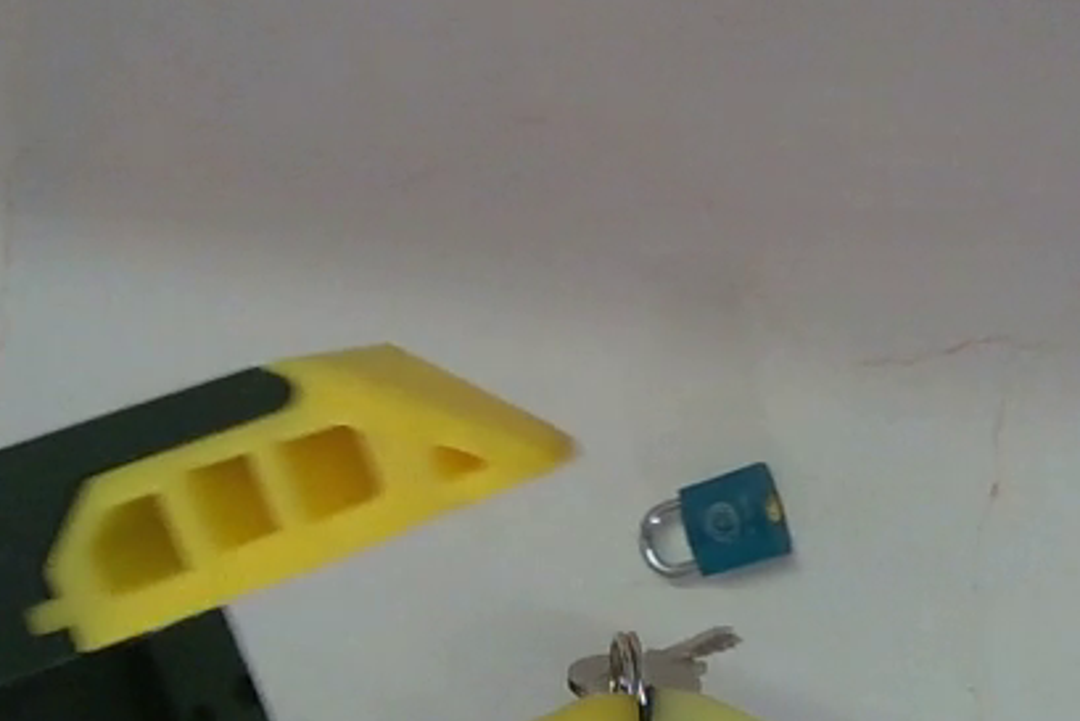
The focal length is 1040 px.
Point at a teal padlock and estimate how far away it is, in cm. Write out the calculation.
Pixel: (730, 516)
Edge pixels: (697, 483), (726, 571)
Size in pixels = sqrt((726 - 697)^2 + (571 - 483)^2) = 93 px
True size ≈ 2.4 cm
Distance = focal length * true size / size in pixels = 1040 * 2.4 / 93 = 26.8 cm
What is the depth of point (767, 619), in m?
0.273
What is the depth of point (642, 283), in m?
0.296
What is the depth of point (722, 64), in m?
0.282
